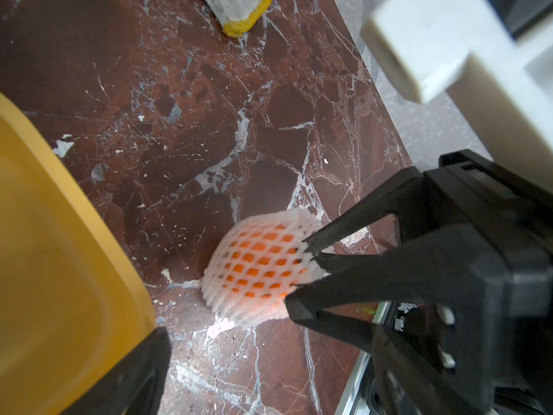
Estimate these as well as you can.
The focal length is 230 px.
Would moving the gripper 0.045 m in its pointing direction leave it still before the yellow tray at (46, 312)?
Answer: no
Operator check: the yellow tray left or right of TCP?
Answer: left
